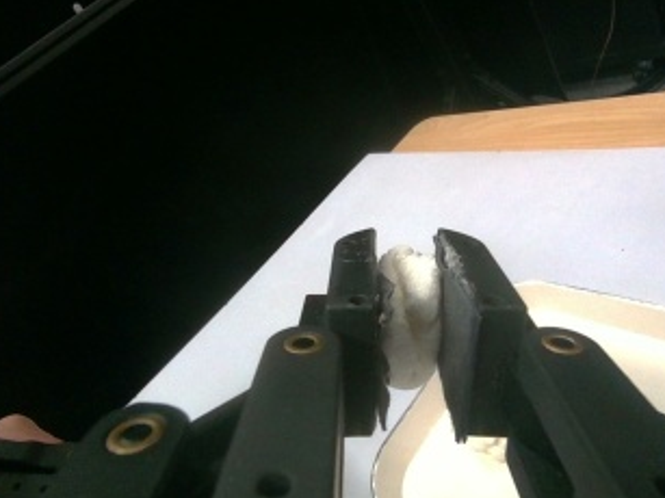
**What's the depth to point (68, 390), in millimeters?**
1019 mm

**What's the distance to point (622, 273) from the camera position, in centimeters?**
25.4 cm

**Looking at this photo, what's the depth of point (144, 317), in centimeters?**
107.0 cm

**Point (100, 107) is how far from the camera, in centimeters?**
97.5 cm

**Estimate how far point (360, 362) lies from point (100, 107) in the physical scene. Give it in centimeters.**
105.8 cm

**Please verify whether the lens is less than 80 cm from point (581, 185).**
yep

